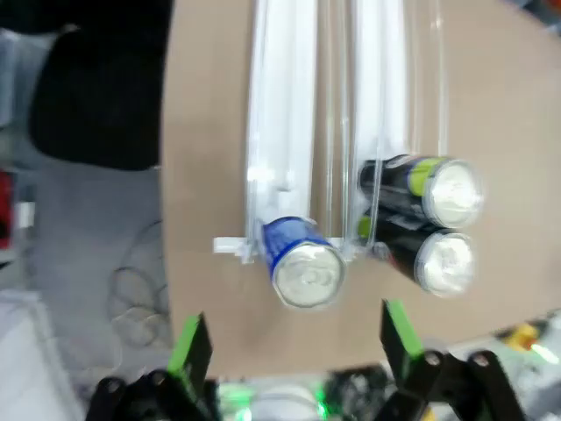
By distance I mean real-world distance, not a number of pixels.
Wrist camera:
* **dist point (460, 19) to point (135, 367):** 165.8 cm.
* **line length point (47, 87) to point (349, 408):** 109.4 cm.
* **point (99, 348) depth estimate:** 122.6 cm.
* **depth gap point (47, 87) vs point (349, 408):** 13.5 cm.
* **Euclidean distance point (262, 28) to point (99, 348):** 148.4 cm.
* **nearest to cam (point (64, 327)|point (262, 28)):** Point (262, 28).
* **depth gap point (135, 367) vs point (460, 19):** 91.8 cm.
